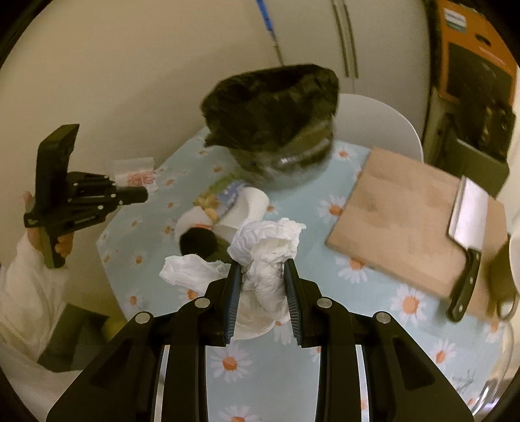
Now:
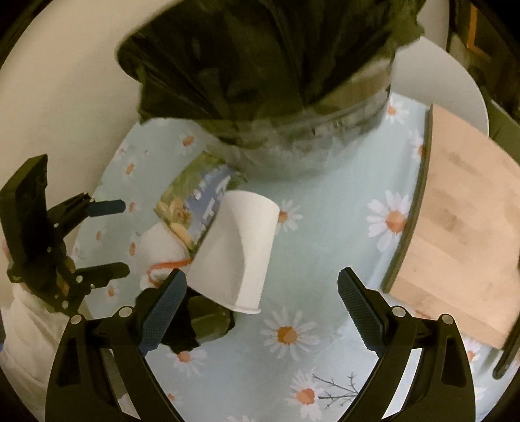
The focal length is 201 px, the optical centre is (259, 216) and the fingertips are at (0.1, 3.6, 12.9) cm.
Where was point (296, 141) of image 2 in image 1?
[278, 164]
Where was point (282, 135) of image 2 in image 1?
[271, 161]
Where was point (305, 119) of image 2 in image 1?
[281, 153]
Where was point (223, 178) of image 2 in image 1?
[242, 183]
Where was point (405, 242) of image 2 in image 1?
[339, 218]
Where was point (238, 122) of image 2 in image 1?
[254, 152]
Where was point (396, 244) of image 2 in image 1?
[334, 220]
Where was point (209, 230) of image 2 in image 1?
[229, 210]
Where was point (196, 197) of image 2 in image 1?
[224, 193]
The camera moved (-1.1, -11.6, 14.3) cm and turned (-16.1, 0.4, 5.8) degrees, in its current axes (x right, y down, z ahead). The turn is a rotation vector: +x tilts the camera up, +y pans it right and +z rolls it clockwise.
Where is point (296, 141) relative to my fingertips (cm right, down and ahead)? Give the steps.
In image 1: (278, 164)
Lens distortion: small
Without the rotation = (278, 164) rotated by (16.1, -0.4, -5.8) degrees = (270, 95)
Disparity in y = 95 - 141 = -46 px
Pixels from centre = 95 - 216 = -121 px
Depth = (focal length · move down - pixels from centre · move ahead) / disparity = (201 · (-11.6) - (-121) · 14.3) / (-46) = (-2331.6 - (-1730.3)) / (-46) = -601.3 / (-46) = 13.1 cm
Right of the camera ≈ 2.5 cm
Down from the camera ≈ -5.2 cm
From the fingertips = (right, down, depth) - fingertips = (2.5, -5.2, 13.1) - (0.1, 3.6, 12.9) = (2.4, -8.8, 0.2) cm
Between the fingers? no
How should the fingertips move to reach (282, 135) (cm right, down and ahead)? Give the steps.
In image 1: (271, 161)
Lens distortion: small
Without the rotation = (271, 161) rotated by (16.1, -0.4, -5.8) degrees = (262, 92)
Disparity in y = 92 - 135 = -43 px
Pixels from centre = 92 - 216 = -124 px
Depth = (focal length · move down - pixels from centre · move ahead) / disparity = (201 · (-11.6) - (-124) · 14.3) / (-43) = (-2331.6 - (-1773.2)) / (-43) = -558.4 / (-43) = 13.0 cm
Right of the camera ≈ 1.6 cm
Down from the camera ≈ -5.6 cm
From the fingertips = (right, down, depth) - fingertips = (1.6, -5.6, 13.0) - (0.1, 3.6, 12.9) = (1.5, -9.2, 0.1) cm
Between the fingers? no
